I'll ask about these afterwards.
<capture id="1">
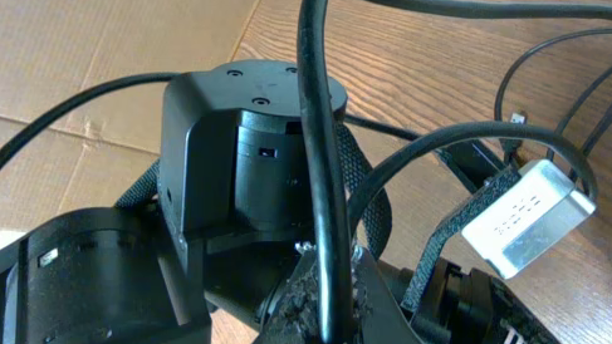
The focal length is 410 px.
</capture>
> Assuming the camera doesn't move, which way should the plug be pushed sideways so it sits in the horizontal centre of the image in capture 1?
left
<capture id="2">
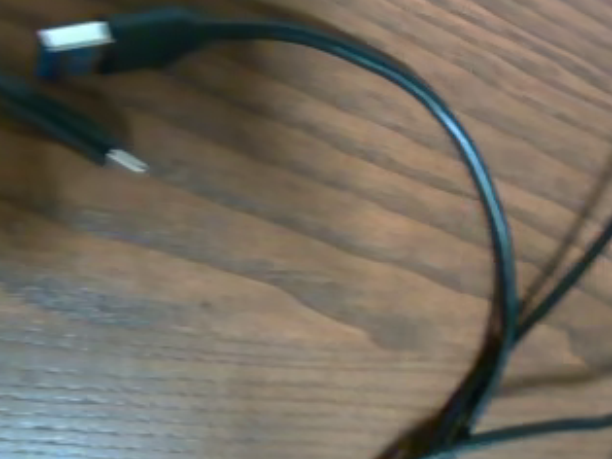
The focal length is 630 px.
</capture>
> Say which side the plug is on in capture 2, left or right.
left
